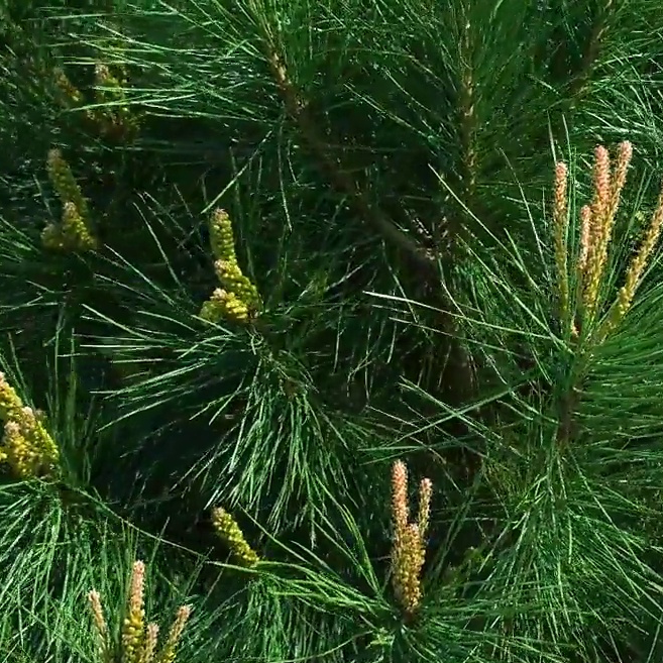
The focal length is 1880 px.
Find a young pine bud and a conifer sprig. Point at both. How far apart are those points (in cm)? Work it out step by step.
Young pine bud: at (133, 619), depth ≈ 136.5 cm
Conifer sprig: at (597, 247), depth ≈ 125.0 cm
Difference across the image ≈ 42.6 cm
Depth difference = 136.5 - 125.0 = 11.5 cm
Total distance = sqrt(difference across the image^2 + depth difference^2) = sqrt(42.6^2 + 11.5^2) = 44.1 cm
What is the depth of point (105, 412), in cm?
159.0
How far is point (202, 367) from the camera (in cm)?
151.1
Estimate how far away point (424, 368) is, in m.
1.61
